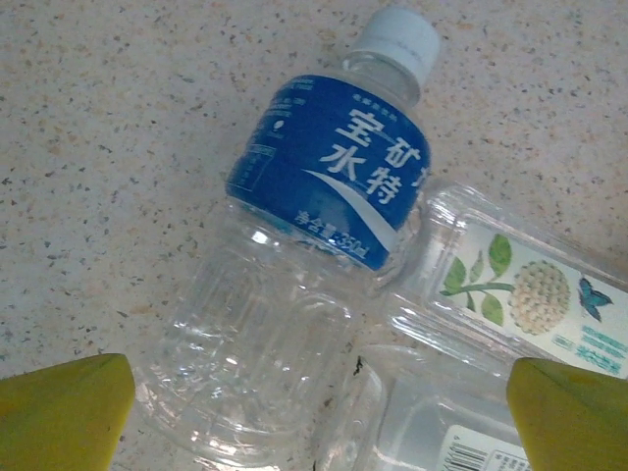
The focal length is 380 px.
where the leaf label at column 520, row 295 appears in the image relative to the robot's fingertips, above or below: above
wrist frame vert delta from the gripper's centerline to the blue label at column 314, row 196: up 3cm
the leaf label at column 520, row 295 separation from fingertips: 8cm
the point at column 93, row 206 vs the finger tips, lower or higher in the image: higher
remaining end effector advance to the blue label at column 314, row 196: 4cm
